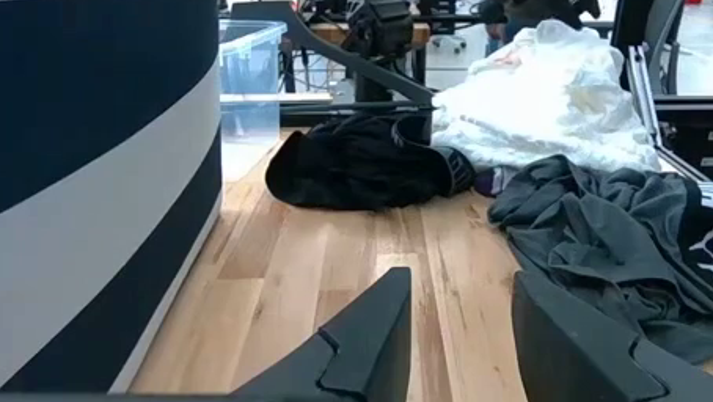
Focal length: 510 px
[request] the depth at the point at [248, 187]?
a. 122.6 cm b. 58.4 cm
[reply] b.
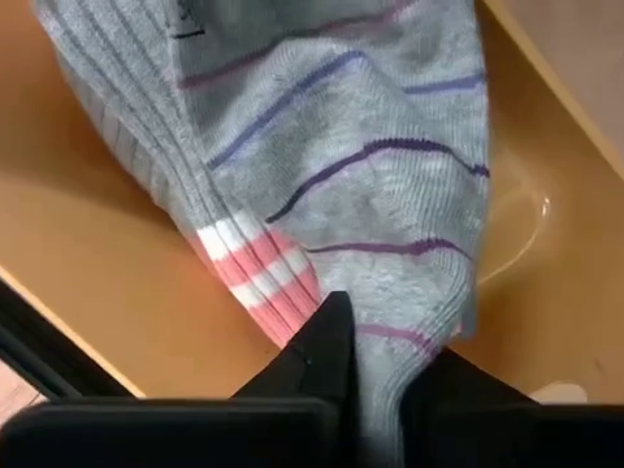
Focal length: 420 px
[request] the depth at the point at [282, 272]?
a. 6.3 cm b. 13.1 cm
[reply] b.
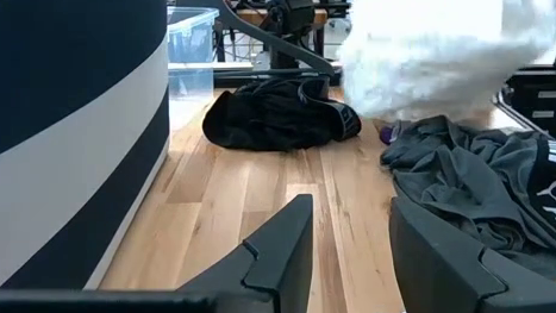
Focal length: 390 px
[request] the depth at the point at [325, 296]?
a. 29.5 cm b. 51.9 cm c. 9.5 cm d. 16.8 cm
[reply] a.
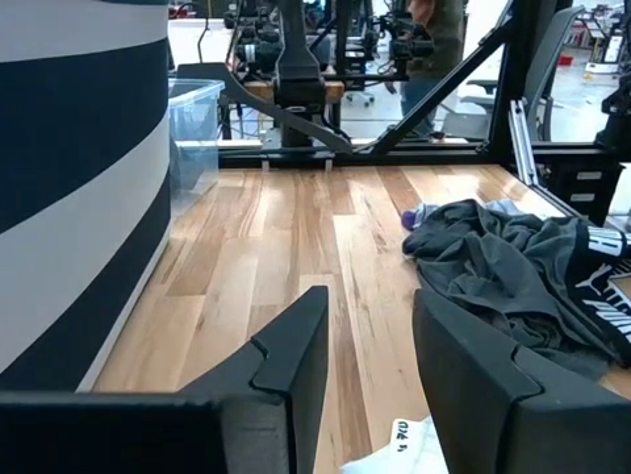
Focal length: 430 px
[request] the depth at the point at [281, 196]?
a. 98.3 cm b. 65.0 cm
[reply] b.
